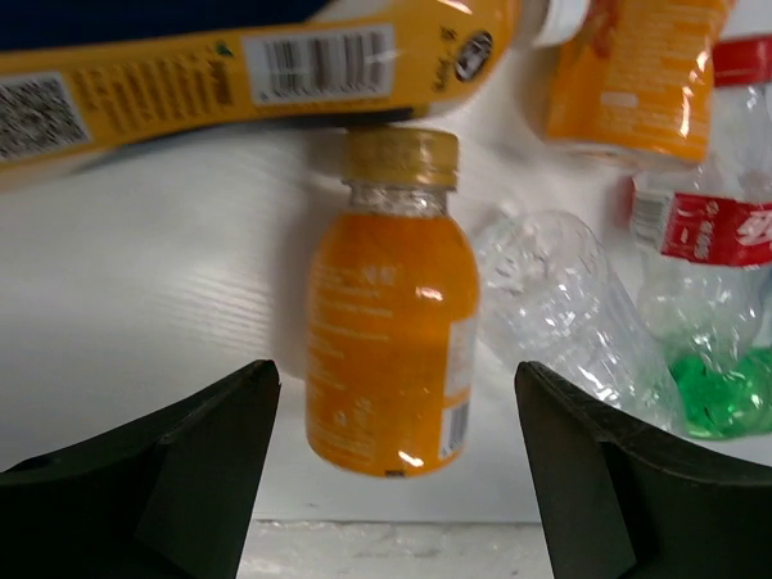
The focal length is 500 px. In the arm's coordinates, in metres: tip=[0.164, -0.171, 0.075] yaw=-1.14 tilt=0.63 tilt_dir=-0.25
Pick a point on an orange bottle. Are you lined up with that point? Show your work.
Orange bottle: at (394, 279)
Spot straight below the gripper: (377, 349)
Offset right in the picture ≈ 0.008 m
Offset up in the picture ≈ 0.022 m
Picture right, in the arm's axes = (cos(yaw), sin(yaw)) = (cos(-1.14), sin(-1.14)) = (0.418, -0.909)
Picture up, in the arm's axes = (-sin(yaw), cos(yaw)) = (0.909, 0.418)
Move = offset right × picture right + offset up × picture up = 0.008 × (0.418, -0.909) + 0.022 × (0.909, 0.418) = (0.023, 0.002) m
Target = tip + move = (0.164, -0.171) + (0.023, 0.002) = (0.187, -0.169) m
Distance to move = √(0.023² + 0.002²) = 0.023 m
Lined up (within 0.02 m)? 0.023 ≥ 0.02, so no
